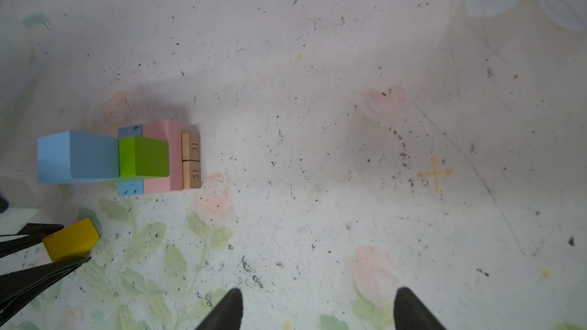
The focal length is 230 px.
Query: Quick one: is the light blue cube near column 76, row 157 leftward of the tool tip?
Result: yes
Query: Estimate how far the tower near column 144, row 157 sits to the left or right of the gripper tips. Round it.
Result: left: 13 cm
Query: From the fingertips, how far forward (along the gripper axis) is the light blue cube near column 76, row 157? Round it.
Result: 8 cm
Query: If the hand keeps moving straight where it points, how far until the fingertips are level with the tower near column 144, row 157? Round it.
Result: 10 cm
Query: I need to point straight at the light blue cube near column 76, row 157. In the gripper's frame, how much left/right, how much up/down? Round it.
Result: left: 16 cm, up: 3 cm
